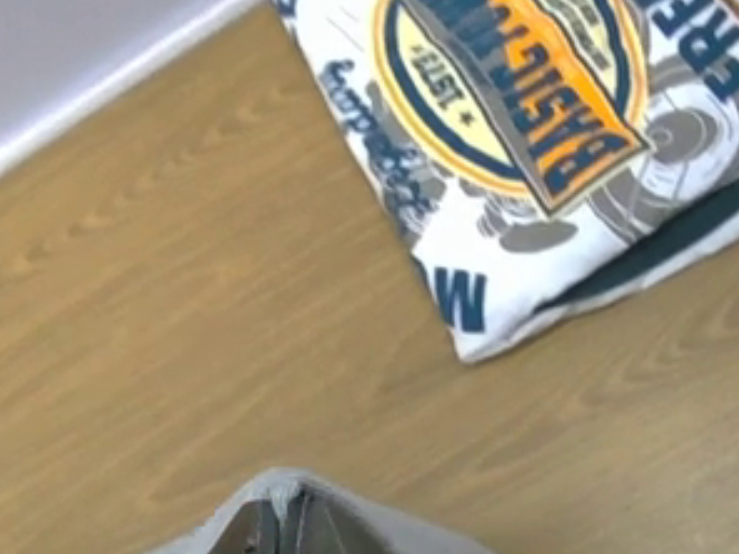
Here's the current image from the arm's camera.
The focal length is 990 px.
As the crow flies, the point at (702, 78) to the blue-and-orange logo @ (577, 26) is 6.5 centimeters.
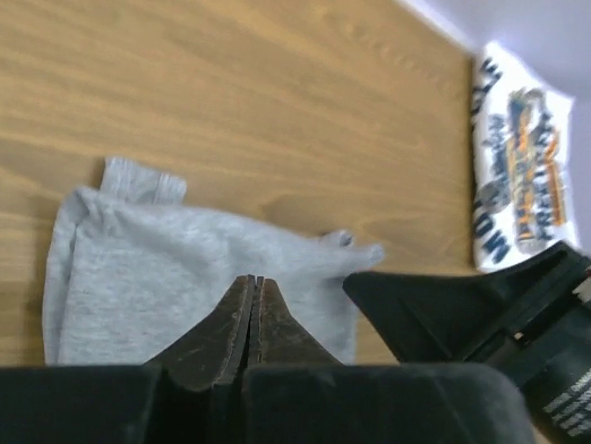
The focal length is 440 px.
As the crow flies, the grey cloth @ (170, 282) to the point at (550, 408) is 19.6 centimeters.
